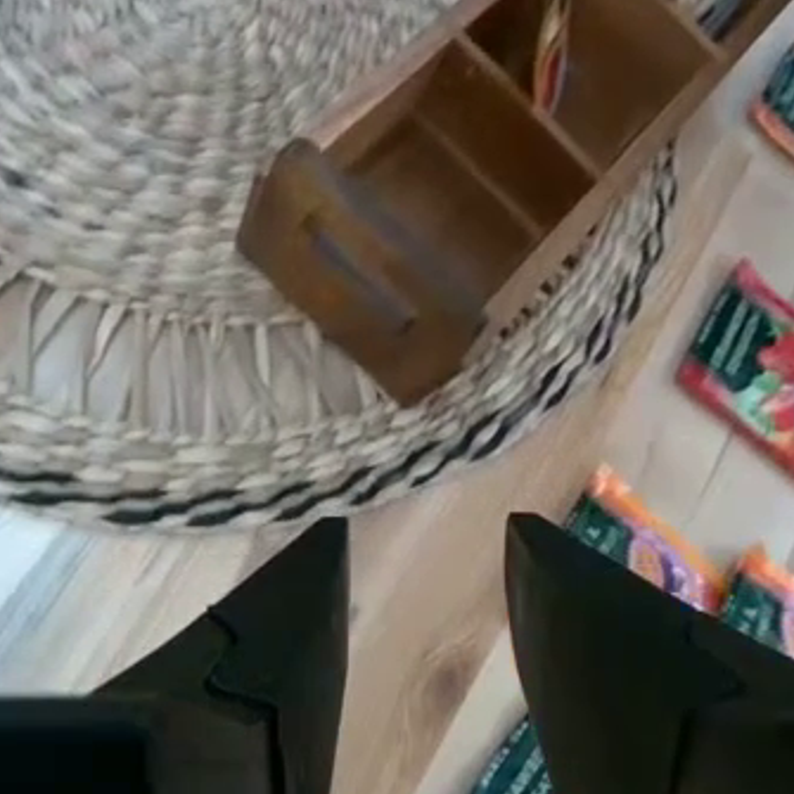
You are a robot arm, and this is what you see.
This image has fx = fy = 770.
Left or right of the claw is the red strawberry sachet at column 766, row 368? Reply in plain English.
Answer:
My answer: right.
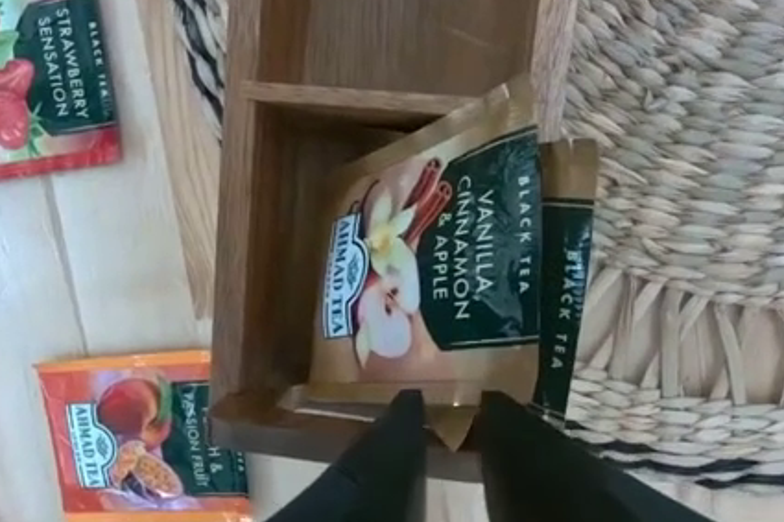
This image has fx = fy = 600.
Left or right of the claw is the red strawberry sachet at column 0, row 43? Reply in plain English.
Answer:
My answer: left.
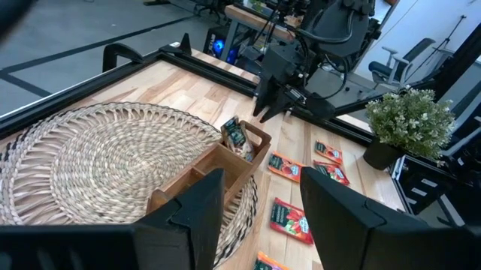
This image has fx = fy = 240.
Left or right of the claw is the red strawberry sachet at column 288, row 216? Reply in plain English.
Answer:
My answer: right.
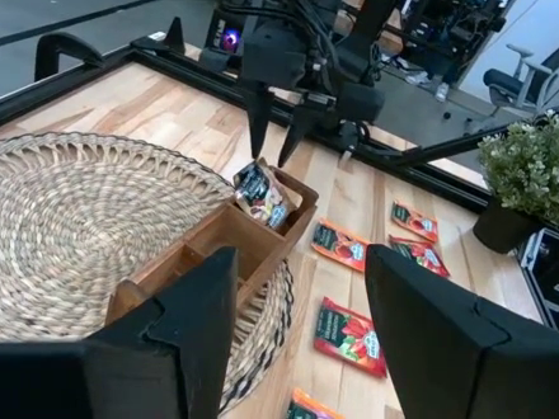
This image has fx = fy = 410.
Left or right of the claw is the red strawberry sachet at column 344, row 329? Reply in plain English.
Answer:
My answer: right.
